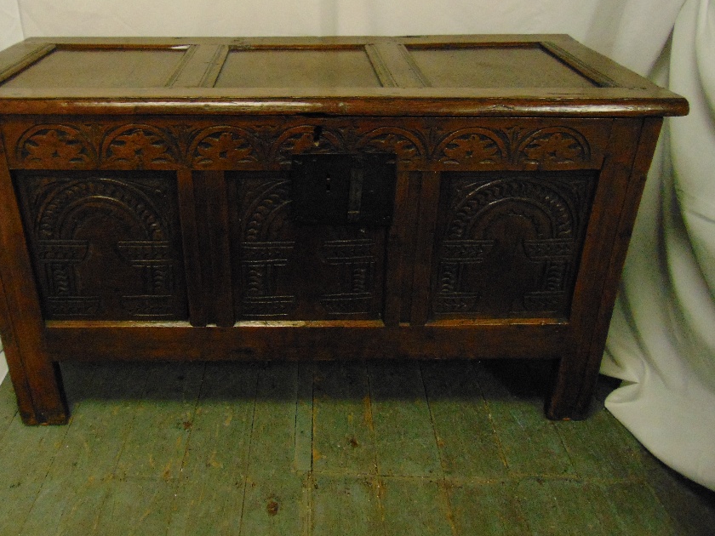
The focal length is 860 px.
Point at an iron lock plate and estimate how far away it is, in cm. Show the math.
Pixel: (343, 189)
Edges: (290, 190), (395, 188)
Size in the image = √((395 − 290)² + (190 − 188)²) = 105 px
Real size ≈ 16.6 cm
Depth = focal length × real size ÷ size in the image = 860 × 16.6 ÷ 105 = 136.0 cm
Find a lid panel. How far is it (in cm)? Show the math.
Pixel: (494, 68)
Edges: (414, 61), (595, 85)
Size in the image = √((595 − 414)² + (85 − 61)²) = 183 px
Real size ≈ 31.0 cm
Depth = focal length × real size ÷ size in the image = 860 × 31.0 ÷ 183 = 145.7 cm
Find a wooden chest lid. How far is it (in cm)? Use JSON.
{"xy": [300, 76], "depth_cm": 143.1}
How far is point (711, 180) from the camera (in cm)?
147.8
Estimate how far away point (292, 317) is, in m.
1.50
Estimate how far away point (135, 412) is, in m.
1.61
